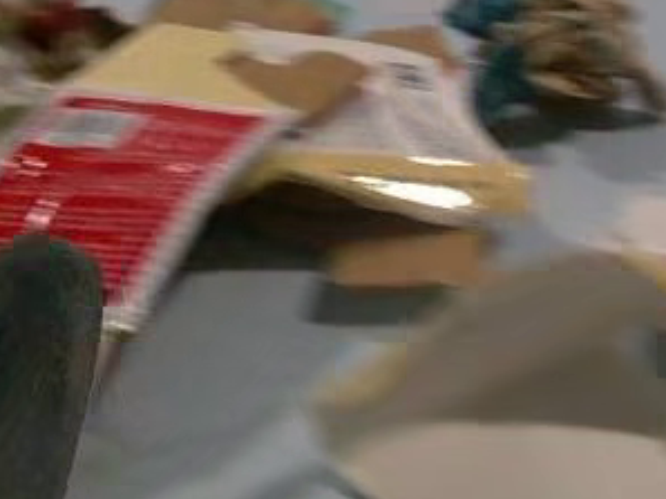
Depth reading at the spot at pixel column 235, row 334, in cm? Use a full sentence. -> Seen from the camera, the spot at pixel column 235, row 334 lies at a depth of 24.0 cm.
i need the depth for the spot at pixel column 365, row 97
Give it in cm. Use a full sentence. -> The distance between the lens and the spot at pixel column 365, row 97 is 29.0 cm.
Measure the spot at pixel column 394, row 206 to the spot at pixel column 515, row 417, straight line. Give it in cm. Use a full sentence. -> The vector from the spot at pixel column 394, row 206 to the spot at pixel column 515, row 417 has a length of 7.2 cm.
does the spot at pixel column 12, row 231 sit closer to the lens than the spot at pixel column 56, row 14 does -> Yes
